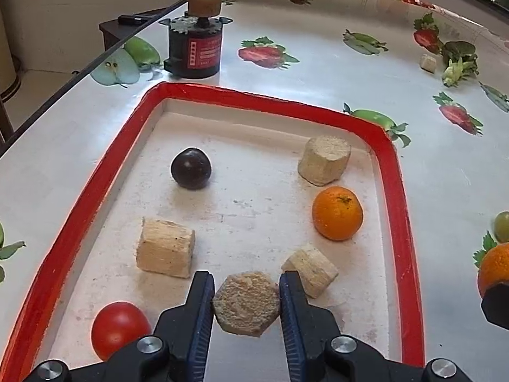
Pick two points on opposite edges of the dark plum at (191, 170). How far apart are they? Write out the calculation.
Real span ≈ 2.7 cm
Edges: (175, 181), (208, 159)
Span in pixels = √((208 − 175)² + (181 − 159)²) = 40 px
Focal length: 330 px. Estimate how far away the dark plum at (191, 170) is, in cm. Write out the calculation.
Depth = focal length × real span / span in pixels = 330 × 2.7 / 40 = 22.3 cm
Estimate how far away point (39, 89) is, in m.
1.585
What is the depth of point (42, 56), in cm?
160.5
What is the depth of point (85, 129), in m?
0.259
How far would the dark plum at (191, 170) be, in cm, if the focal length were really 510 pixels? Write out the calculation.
Depth = focal length × real span / span in pixels = 510 × 2.7 / 40 = 34.4 cm
